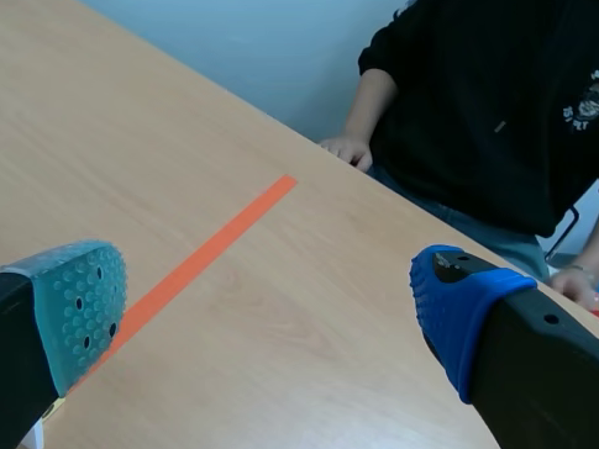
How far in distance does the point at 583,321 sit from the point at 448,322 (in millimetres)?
581

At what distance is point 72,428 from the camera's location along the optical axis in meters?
0.329

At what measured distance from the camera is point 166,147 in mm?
567

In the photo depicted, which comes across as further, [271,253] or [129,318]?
[271,253]

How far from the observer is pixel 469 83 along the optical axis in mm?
758

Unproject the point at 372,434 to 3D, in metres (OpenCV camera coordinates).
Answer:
(0.061, 0.176, 0.393)

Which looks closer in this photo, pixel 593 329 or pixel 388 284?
pixel 388 284

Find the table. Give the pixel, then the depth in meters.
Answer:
(282, 424), 0.376 meters

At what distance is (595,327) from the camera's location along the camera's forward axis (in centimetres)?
58.1

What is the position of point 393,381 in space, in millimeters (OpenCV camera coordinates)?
(87, 146, 437)

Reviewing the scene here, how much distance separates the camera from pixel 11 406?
0.093 m

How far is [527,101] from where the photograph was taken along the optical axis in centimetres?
72.7

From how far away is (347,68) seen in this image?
1.060 meters

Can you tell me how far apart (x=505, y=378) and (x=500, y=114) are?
745mm

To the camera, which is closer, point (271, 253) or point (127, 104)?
point (271, 253)

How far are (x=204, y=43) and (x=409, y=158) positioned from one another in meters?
0.530

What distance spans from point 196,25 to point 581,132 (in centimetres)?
77.1

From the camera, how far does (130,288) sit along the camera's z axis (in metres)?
0.421
